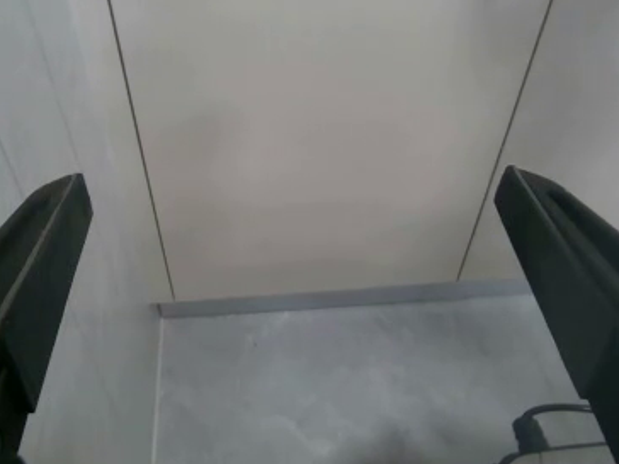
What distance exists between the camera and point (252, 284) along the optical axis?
73.2 cm

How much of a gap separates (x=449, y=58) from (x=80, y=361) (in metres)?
0.415

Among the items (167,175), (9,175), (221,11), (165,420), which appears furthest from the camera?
(165,420)

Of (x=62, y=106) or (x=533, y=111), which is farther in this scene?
(x=533, y=111)

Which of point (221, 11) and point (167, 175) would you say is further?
point (167, 175)

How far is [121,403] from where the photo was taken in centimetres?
55.8

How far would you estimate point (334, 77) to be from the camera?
0.506 meters

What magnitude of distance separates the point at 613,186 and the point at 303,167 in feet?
1.260

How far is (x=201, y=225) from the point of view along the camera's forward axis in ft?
2.075

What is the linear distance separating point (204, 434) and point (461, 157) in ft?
1.545

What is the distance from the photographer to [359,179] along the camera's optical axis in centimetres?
61.4

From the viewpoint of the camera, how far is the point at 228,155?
21.91 inches

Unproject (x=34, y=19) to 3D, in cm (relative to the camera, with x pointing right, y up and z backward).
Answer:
(-17.6, 13.6, -33.4)

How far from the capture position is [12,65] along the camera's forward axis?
12.01 inches

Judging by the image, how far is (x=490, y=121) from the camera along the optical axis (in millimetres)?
581

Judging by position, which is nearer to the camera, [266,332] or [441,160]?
[441,160]

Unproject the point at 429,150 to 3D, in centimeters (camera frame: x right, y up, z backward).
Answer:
(12.4, 8.6, -59.8)

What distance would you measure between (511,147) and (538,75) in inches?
3.45

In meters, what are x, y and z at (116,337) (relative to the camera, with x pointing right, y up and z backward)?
(-0.197, -0.108, -0.550)

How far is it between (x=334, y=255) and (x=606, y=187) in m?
0.335

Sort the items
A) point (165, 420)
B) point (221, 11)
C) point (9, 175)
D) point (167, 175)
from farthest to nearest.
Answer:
point (165, 420) > point (167, 175) > point (221, 11) > point (9, 175)

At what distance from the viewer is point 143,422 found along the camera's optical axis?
66.5cm

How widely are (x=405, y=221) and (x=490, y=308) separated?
26.9 cm
